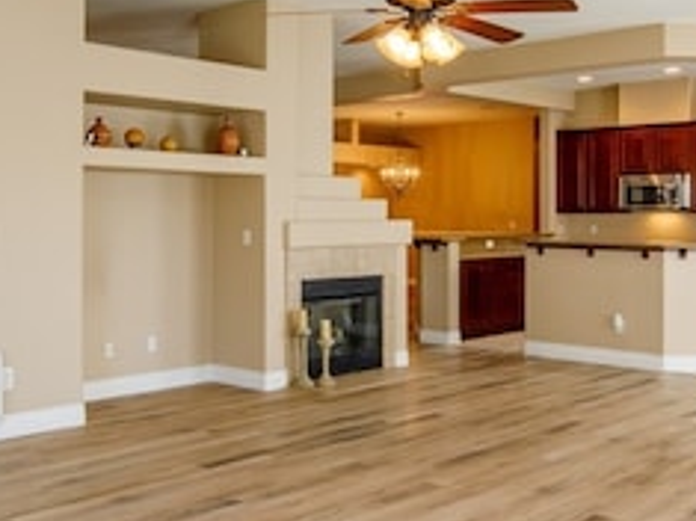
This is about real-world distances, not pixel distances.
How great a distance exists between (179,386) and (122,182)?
1.68m

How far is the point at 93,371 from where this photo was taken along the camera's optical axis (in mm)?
6966

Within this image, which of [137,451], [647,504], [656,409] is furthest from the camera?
[656,409]

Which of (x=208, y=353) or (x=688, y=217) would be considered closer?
(x=208, y=353)

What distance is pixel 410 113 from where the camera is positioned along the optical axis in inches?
482

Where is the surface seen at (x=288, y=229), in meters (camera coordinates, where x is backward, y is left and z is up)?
(-7.32, 0.46, 0.25)

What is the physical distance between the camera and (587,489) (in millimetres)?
4651

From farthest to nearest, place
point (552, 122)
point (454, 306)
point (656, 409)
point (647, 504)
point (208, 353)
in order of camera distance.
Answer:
1. point (552, 122)
2. point (454, 306)
3. point (208, 353)
4. point (656, 409)
5. point (647, 504)

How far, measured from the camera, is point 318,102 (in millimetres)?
7553

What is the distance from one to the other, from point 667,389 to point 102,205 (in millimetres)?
4558

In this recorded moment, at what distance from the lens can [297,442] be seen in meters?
5.61

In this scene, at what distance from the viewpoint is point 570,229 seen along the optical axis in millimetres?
11843

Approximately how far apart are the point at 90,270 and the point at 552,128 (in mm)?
6898

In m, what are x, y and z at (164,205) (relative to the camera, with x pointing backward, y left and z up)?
(-7.39, 1.46, 0.44)

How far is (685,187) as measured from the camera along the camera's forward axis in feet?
34.6

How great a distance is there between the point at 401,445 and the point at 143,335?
2627 mm

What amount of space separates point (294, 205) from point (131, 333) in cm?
160

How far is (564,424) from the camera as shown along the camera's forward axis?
6068 millimetres

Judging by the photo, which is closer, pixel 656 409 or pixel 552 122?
pixel 656 409

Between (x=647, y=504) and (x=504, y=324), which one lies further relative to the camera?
(x=504, y=324)

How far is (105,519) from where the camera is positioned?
166 inches

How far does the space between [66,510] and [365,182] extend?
928cm

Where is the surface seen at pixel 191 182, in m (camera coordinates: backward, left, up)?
(-7.61, 1.28, 0.65)
